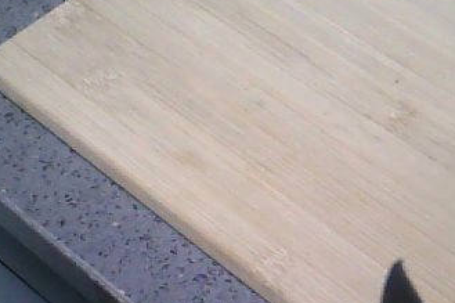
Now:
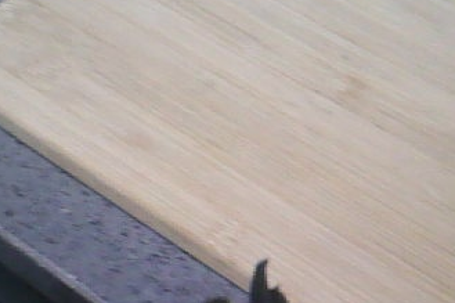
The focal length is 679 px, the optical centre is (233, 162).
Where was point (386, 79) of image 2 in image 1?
[439, 107]
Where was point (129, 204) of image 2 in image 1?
[177, 223]
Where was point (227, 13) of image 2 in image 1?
[280, 29]
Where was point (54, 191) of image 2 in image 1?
[103, 205]
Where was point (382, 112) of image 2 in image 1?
[434, 141]
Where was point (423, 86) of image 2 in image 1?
out of view
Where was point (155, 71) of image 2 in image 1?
[207, 87]
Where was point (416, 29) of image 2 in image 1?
out of view
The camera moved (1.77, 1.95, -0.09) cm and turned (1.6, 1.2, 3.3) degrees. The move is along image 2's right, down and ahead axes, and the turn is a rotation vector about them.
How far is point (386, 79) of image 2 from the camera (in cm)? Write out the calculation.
Match in image 1: (439, 107)
Lens distortion: small
With the camera's turn undone = (439, 107) rotated by (-1.6, -1.2, -3.3) degrees = (420, 115)
Disparity in y = 115 - 79 = 36 px
Pixels from centre = 115 - 162 = -47 px
Depth = (focal length × move down - pixels from centre × move ahead) / disparity = (679 × 1.95 - (-47) × (-0.09)) / 36 = (1324.05 - 4.23) / 36 = 1319.82 / 36 = 36.7 cm
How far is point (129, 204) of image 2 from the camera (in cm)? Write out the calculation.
Match in image 1: (177, 223)
Lens distortion: small
With the camera's turn undone = (177, 223) rotated by (-1.6, -1.2, -3.3) degrees = (167, 246)
Disparity in y = 246 - 204 = 42 px
Pixels from centre = 246 - 162 = 84 px
Depth = (focal length × move down - pixels from centre × move ahead) / disparity = (679 × 1.95 - 84 × (-0.09)) / 42 = (1324.05 - (-7.56)) / 42 = 1331.61 / 42 = 31.7 cm
